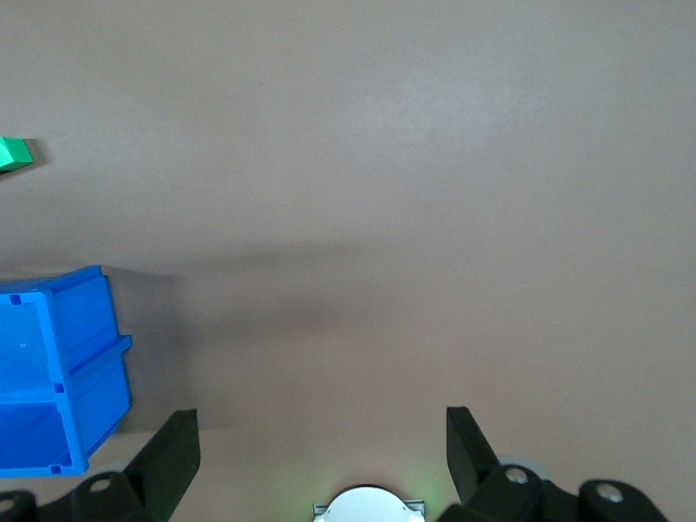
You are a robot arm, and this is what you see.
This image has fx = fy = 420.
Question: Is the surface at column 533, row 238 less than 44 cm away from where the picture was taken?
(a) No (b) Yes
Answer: a

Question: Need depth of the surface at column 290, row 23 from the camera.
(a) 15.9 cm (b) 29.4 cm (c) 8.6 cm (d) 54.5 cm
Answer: d

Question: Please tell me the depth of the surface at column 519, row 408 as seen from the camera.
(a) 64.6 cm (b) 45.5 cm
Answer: a

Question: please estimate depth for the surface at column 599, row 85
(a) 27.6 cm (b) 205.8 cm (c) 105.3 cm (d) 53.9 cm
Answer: d

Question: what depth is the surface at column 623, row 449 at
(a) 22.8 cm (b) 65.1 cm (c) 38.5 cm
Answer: b

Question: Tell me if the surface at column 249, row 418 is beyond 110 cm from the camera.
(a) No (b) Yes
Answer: a

